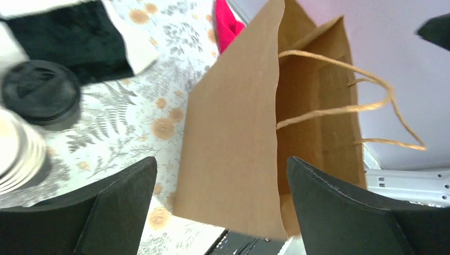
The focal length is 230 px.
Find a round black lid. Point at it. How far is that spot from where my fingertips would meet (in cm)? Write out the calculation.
Where the fingertips would meet: at (222, 158), depth ~ 14.9 cm
Round black lid: at (41, 95), depth ~ 29.3 cm
Ahead = object depth - fingertip depth = 29.3 - 14.9 = 14.4 cm
Right of the fingertips ~ -23.8 cm
Down from the fingertips ~ -6.3 cm
Distance = sqrt(ahead**2 + right**2 + down**2) = sqrt(14.4**2 + (-23.8)**2 + (-6.3)**2) = 28.5 cm
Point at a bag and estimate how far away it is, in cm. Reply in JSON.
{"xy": [257, 90], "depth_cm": 24.0}
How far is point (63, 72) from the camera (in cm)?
30.9
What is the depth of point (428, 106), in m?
0.528
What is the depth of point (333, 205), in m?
0.087
